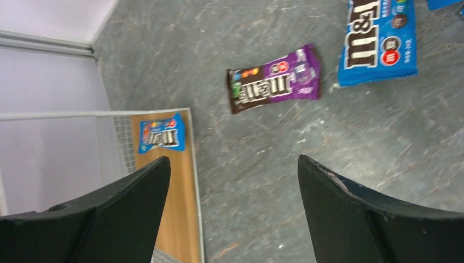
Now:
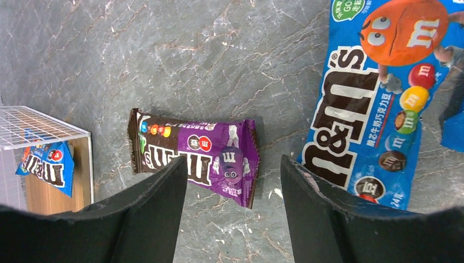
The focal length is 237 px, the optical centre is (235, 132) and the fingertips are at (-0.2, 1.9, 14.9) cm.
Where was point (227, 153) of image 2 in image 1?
[299, 66]
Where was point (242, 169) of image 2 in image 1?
[310, 73]
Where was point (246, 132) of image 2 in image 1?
[308, 51]
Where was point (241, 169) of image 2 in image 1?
[309, 74]
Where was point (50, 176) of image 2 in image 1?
[168, 139]
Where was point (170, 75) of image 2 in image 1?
[249, 42]
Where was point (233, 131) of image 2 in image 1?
[300, 52]
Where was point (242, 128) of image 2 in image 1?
[305, 49]
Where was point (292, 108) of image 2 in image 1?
[334, 28]
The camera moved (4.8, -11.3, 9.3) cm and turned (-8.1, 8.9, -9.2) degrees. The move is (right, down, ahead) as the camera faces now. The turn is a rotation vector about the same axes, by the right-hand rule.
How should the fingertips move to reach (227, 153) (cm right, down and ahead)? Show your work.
Same point in image 1: (299, 66)
Lens distortion: small
With the camera's turn undone = (299, 66) rotated by (8.1, -8.9, 9.2) degrees = (275, 40)
Parallax in y = 40 - 153 = -113 px
Pixels from centre = 40 - 132 = -92 px
Depth = (focal length * move down - pixels from centre * move ahead) / parallax = (237 * (-11.3) - (-92) * 9.3) / (-113) = (-2678.1 - (-855.6)) / (-113) = -1822.5 / (-113) = 16.1 cm
Right of the camera = (x - centre x) * depth / focal length = (227 - 235) * 16.1 / 237 = -0.5 cm
Down from the camera = (y - centre y) * depth / focal length = (153 - 132) * 16.1 / 237 = 1.4 cm
Offset = (right, down, depth) - fingertips = (-0.5, 1.4, 16.1) - (-0.2, 1.9, 14.9) = (-0.3, -0.5, 1.2) cm
Is that point where the fingertips would close? maybe
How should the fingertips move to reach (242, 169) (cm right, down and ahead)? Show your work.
Same point in image 1: (310, 73)
Lens distortion: small
With the camera's turn undone = (310, 73) rotated by (8.1, -8.9, 9.2) degrees = (285, 49)
Parallax in y = 49 - 169 = -120 px
Pixels from centre = 49 - 132 = -83 px
Depth = (focal length * move down - pixels from centre * move ahead) / parallax = (237 * (-11.3) - (-83) * 9.3) / (-120) = (-2678.1 - (-771.9)) / (-120) = -1906.2 / (-120) = 15.9 cm
Right of the camera = (x - centre x) * depth / focal length = (242 - 235) * 15.9 / 237 = 0.5 cm
Down from the camera = (y - centre y) * depth / focal length = (169 - 132) * 15.9 / 237 = 2.5 cm
Offset = (right, down, depth) - fingertips = (0.5, 2.5, 15.9) - (-0.2, 1.9, 14.9) = (0.7, 0.6, 1.0) cm
Is that point where the fingertips would close? maybe
